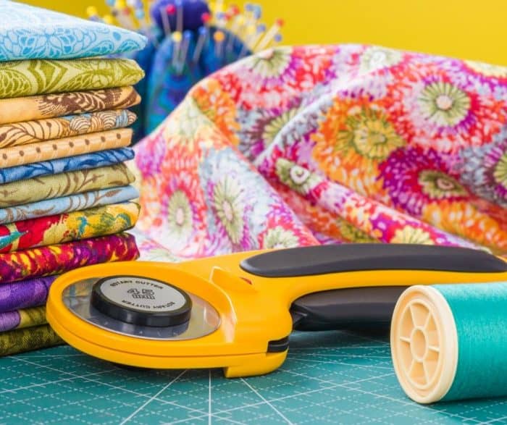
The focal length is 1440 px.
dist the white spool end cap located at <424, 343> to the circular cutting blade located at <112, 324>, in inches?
3.4 inches
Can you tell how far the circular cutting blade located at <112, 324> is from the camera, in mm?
396 millimeters
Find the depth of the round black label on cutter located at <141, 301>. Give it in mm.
403 millimeters
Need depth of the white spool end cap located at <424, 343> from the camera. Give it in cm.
38.7 centimeters
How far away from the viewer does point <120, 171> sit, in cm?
45.9 centimeters
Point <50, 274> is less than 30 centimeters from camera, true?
no
